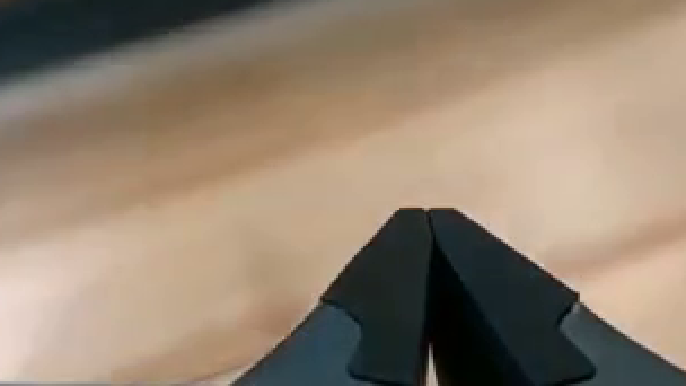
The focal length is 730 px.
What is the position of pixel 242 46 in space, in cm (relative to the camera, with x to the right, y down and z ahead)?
(-2.5, -3.7, 18.3)

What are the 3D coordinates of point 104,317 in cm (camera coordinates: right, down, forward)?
(-5.9, 3.0, 18.7)

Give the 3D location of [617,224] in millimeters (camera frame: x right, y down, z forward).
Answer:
(76, 9, 202)

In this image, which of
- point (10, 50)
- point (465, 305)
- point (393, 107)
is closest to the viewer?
point (465, 305)

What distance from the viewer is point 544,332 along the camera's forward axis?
68mm

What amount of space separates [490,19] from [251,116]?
0.224 feet

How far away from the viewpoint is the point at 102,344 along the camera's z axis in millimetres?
188

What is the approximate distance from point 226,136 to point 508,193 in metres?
0.08

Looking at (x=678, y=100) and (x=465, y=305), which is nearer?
(x=465, y=305)

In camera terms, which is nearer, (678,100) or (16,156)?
(16,156)

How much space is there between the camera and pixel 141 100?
0.18m

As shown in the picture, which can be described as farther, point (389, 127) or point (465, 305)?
point (389, 127)

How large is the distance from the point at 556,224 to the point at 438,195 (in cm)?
3.4

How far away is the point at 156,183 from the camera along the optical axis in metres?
0.18

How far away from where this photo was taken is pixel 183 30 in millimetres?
180

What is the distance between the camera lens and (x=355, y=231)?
0.19 metres

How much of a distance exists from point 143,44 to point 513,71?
3.78 inches

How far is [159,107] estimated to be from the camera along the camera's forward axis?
0.18 metres

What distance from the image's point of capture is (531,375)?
0.06m

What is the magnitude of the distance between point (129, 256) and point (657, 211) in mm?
142

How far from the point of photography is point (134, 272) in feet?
0.61

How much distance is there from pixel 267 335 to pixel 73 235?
54mm

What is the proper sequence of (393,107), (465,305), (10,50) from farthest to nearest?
(393,107)
(10,50)
(465,305)
